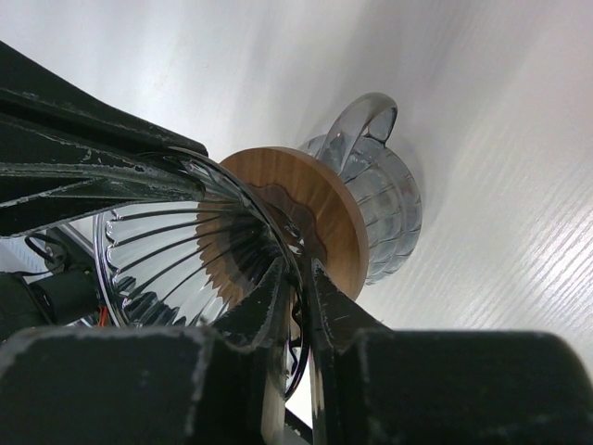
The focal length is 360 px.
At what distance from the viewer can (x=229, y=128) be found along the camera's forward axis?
1.013 feet

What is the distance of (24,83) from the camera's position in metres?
0.10

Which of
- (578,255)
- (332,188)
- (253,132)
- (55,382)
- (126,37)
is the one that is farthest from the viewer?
(126,37)

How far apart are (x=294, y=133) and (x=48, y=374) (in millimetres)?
263

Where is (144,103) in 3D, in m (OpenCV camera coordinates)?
(-0.154, -0.119, 0.353)

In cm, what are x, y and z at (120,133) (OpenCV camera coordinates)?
(-5.8, -2.9, 11.5)

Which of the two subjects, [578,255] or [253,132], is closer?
[578,255]

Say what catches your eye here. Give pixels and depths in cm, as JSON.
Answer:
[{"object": "wooden collar", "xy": [324, 209], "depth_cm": 16.0}]

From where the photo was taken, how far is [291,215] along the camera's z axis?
166mm

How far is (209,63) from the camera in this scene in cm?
30.3

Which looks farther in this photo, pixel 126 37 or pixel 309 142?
pixel 126 37

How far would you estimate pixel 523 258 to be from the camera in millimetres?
222

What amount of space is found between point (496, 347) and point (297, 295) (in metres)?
0.10

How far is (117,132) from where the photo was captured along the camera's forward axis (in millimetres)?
114

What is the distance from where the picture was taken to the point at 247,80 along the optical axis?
288 millimetres

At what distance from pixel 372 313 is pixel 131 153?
0.718ft

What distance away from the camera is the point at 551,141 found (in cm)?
20.1

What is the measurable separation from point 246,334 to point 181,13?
320mm
